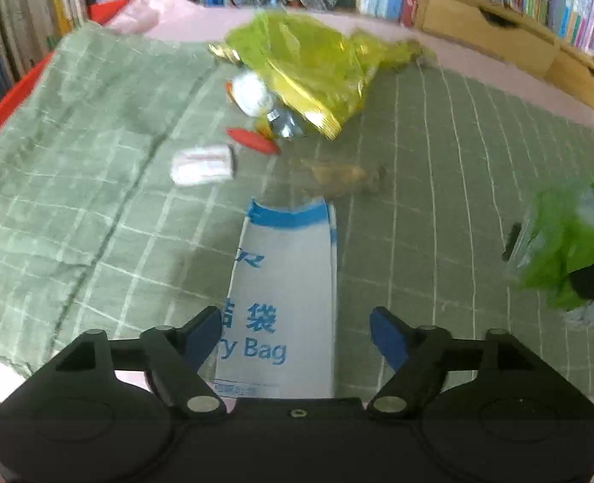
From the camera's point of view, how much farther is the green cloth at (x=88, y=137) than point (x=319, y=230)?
about 0.035 m
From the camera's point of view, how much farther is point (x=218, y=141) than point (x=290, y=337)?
about 0.067 m
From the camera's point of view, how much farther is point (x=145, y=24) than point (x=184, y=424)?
about 0.304 m
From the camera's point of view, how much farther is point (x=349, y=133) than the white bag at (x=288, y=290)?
about 0.064 m
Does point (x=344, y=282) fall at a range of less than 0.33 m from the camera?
yes
